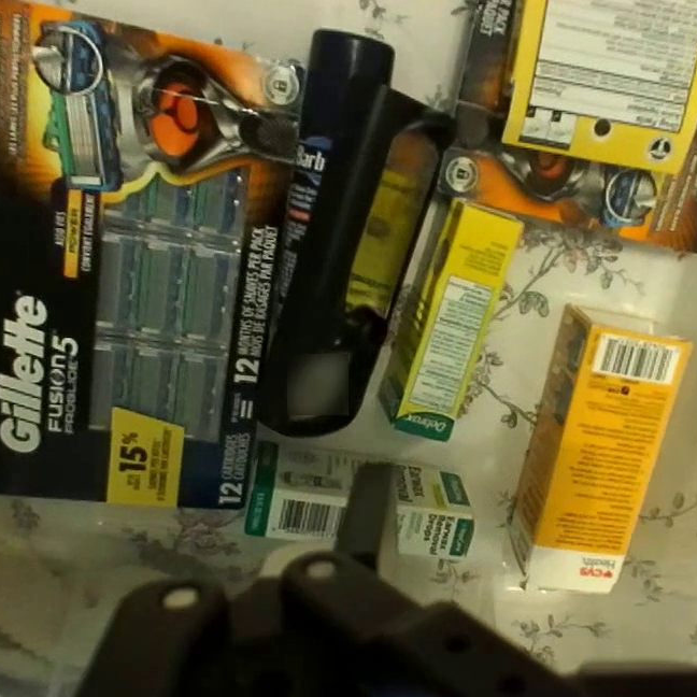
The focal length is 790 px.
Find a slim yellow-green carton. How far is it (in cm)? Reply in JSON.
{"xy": [454, 323], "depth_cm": 33.9}
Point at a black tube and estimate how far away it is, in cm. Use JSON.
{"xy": [339, 86], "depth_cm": 31.2}
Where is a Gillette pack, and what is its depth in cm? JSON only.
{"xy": [18, 215], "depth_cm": 30.9}
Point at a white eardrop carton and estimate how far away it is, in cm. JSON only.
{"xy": [309, 495], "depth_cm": 35.2}
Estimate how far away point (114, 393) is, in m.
0.34
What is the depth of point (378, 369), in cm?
38.7
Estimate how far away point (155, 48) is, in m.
0.30
